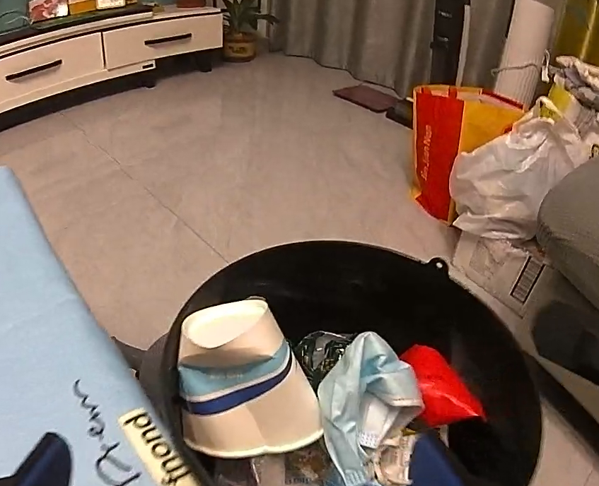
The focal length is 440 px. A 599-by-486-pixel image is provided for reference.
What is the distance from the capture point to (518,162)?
79.4 cm

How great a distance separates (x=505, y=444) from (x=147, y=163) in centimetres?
124.2

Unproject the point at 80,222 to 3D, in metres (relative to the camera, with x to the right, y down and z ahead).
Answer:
(-0.545, -0.068, 1.001)

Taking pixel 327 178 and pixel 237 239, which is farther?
pixel 327 178

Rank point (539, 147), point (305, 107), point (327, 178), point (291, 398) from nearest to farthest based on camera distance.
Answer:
point (291, 398)
point (539, 147)
point (327, 178)
point (305, 107)

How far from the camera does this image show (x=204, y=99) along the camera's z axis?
5.629 ft

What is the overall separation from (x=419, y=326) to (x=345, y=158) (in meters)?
1.134

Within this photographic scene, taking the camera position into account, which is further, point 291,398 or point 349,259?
point 349,259

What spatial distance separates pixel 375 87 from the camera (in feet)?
6.895

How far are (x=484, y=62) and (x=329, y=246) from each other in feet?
5.741

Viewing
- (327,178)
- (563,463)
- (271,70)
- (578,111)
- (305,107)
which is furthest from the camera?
(271,70)

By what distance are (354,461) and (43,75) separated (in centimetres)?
178.0

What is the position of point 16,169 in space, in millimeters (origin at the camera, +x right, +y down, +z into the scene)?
(-911, -283, 1205)

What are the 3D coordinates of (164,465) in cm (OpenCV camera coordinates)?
(-6.1, 10.1, 17.4)

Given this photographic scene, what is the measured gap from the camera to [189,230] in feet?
3.302

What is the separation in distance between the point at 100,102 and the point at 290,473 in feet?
5.943

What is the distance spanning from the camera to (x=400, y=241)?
106.8 centimetres

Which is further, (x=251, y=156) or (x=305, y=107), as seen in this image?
(x=305, y=107)

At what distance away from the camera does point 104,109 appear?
1.597 metres

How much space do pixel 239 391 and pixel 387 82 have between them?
2.163 metres

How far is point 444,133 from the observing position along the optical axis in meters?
1.080

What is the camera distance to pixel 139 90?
1790mm

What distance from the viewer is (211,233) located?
100.4cm
